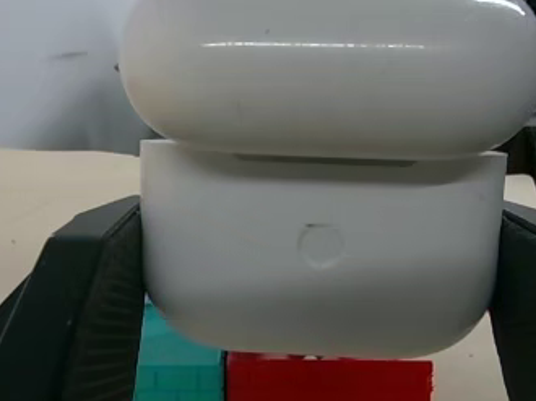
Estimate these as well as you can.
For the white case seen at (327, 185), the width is 2.7 cm.
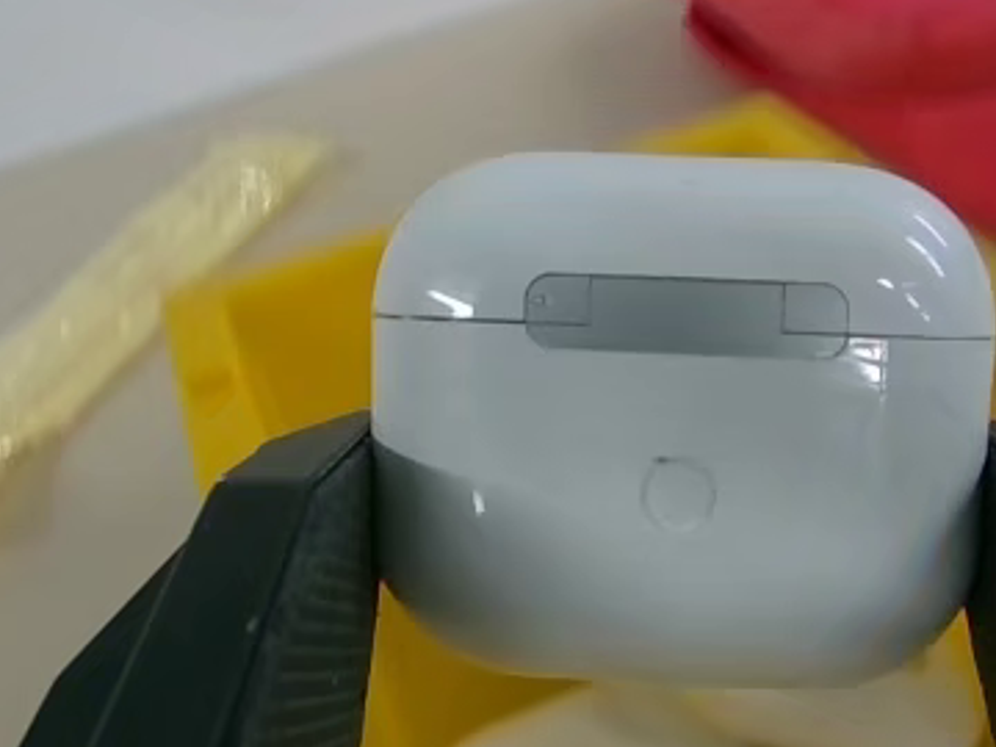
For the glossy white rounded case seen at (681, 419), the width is 5.1 cm.
